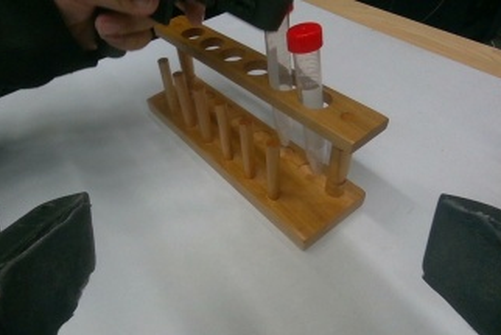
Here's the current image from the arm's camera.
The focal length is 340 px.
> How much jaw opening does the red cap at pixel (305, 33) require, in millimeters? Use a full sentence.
Side to side, the width of the red cap at pixel (305, 33) is about 18 millimeters.
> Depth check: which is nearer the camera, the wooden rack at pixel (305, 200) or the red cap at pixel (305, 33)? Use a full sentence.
Between the wooden rack at pixel (305, 200) and the red cap at pixel (305, 33), the one closer to the camera is the red cap.
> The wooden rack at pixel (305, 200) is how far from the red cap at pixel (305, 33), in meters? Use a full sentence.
Going straight from the red cap at pixel (305, 33) to the wooden rack at pixel (305, 200) covers 0.121 meters.
